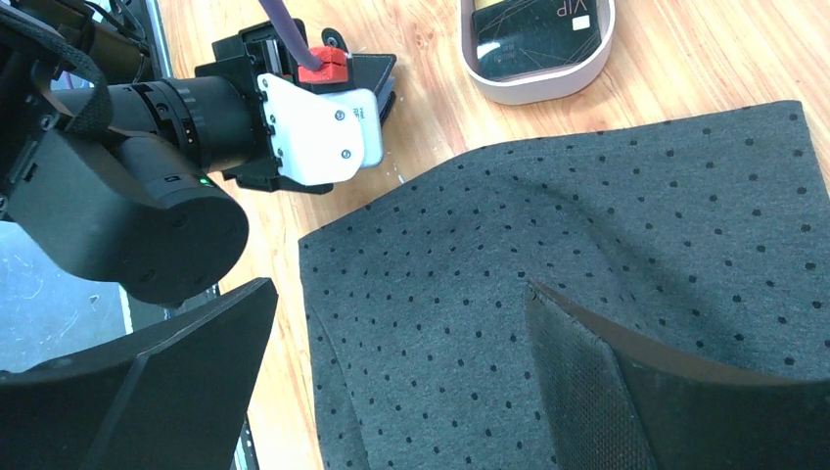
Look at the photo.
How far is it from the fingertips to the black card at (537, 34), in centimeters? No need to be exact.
25 centimeters
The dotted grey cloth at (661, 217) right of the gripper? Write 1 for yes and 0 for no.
1
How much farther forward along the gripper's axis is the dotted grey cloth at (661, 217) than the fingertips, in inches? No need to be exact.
4 inches
